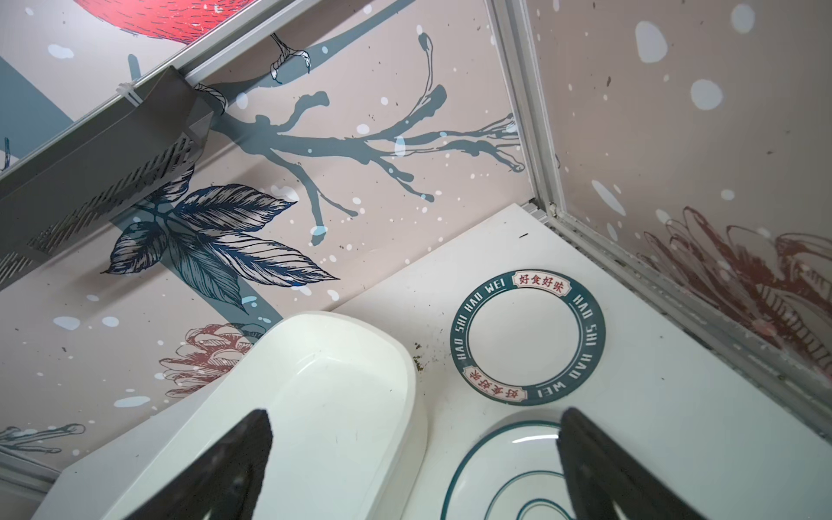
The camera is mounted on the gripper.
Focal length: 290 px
* **range to the white plate @ x=507, y=484 from gripper tips (m):** 0.245
